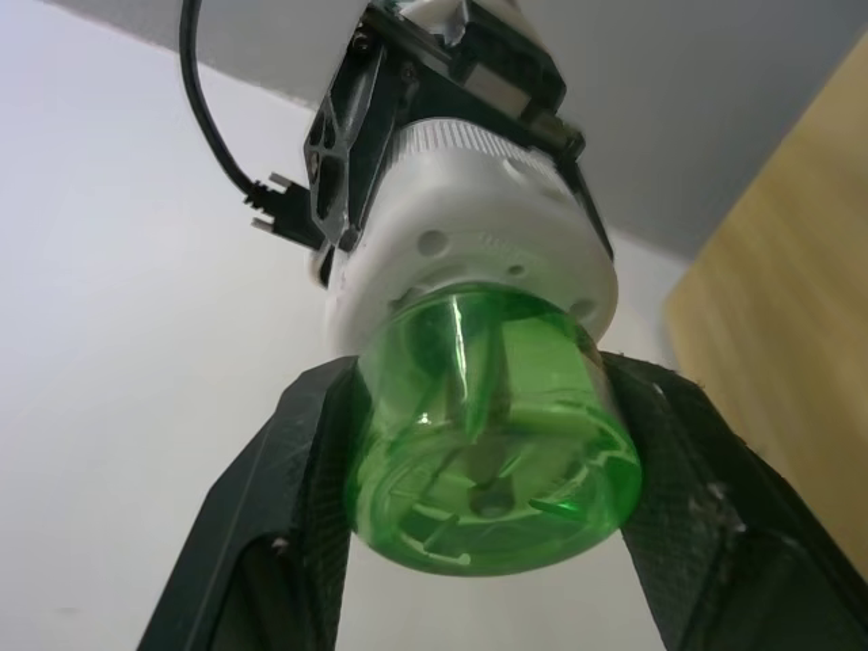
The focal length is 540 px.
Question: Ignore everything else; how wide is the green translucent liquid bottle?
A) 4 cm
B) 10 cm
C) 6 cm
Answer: A)

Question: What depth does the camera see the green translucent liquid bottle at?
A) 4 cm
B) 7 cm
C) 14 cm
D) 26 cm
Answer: B)

